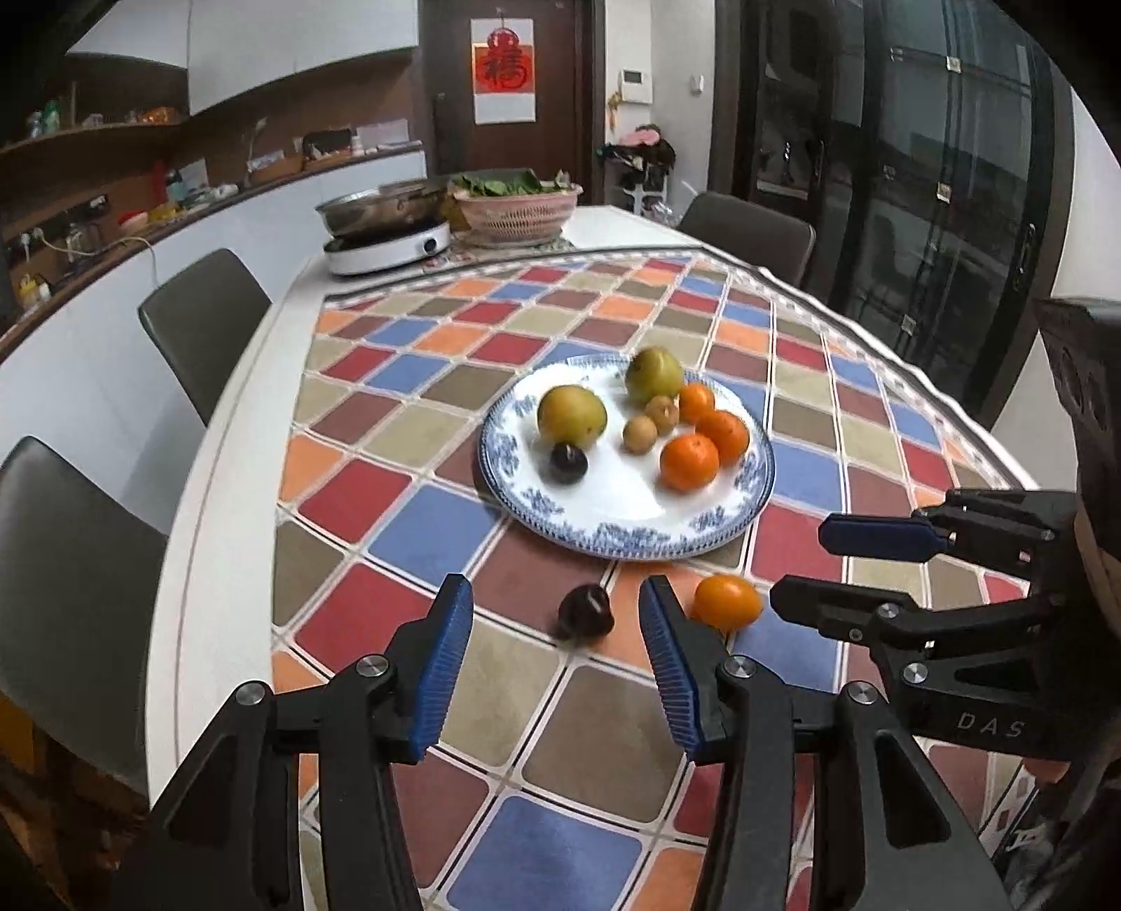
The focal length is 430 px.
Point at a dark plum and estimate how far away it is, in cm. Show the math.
Location: (586, 612)
Endpoints: (577, 586), (589, 643)
Span in the image = sqrt((589 - 577)^2 + (643 - 586)^2) = 58 px
Physical span ≈ 2.9 cm
Distance from the camera = focal length * physical span / span in the image = 430 * 2.9 / 58 = 21.5 cm
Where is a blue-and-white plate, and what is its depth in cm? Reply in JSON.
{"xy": [635, 542], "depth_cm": 24.4}
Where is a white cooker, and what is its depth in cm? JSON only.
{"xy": [389, 242], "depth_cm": 60.9}
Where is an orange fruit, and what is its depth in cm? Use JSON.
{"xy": [727, 601], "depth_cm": 19.9}
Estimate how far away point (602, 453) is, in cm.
31.1
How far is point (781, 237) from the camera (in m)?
0.68
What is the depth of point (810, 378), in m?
0.40
